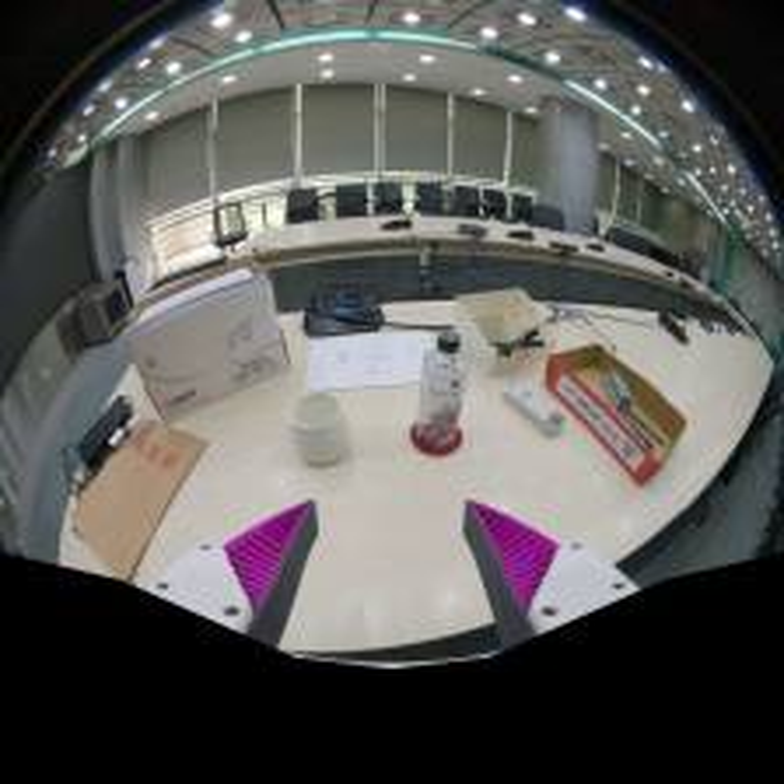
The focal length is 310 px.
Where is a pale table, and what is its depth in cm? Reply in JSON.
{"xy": [404, 526], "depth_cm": 39.2}
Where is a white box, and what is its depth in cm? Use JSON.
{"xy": [211, 344], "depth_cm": 50.1}
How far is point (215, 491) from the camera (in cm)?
41.4
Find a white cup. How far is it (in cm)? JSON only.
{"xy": [320, 428], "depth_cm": 41.9}
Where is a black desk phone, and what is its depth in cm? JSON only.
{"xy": [344, 313], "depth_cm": 77.1}
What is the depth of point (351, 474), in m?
0.458
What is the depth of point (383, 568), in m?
0.345
